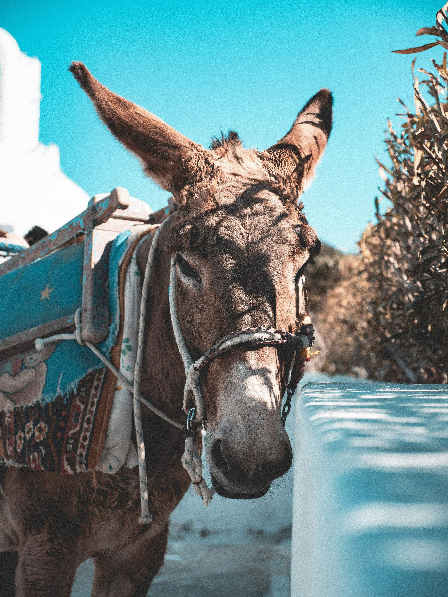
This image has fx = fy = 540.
the white cloth under saddle near (x=123, y=396) distance from lens (centimeters) ... 92.5
breadth of the rope halter near (x=214, y=352) (centimeters) ... 20.6
depth order the white rope near (x=138, y=375) vs the rope halter near (x=214, y=352) - farther ... white rope
